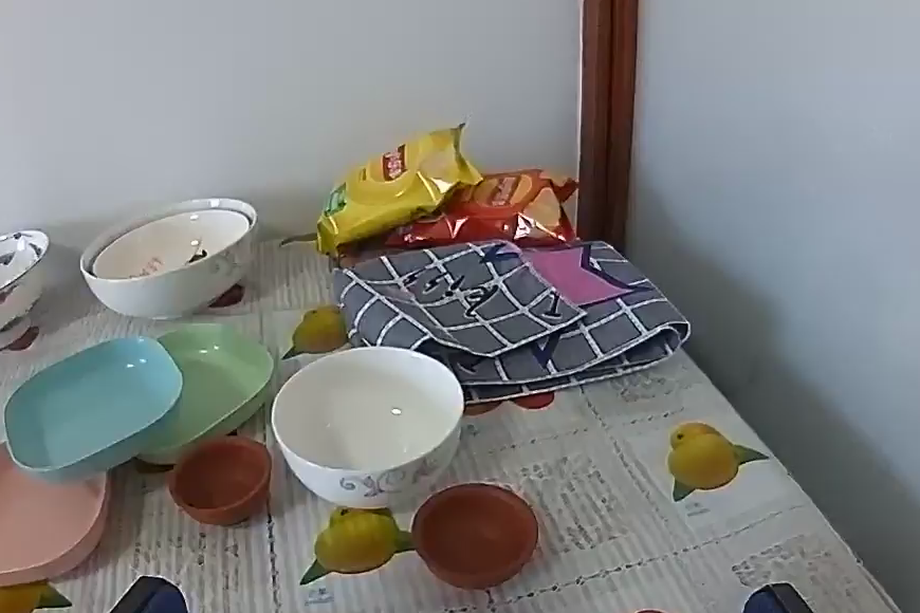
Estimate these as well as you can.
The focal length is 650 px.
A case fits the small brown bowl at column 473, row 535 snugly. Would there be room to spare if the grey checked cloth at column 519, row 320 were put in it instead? no
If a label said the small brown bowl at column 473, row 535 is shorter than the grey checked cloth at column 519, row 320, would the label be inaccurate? no
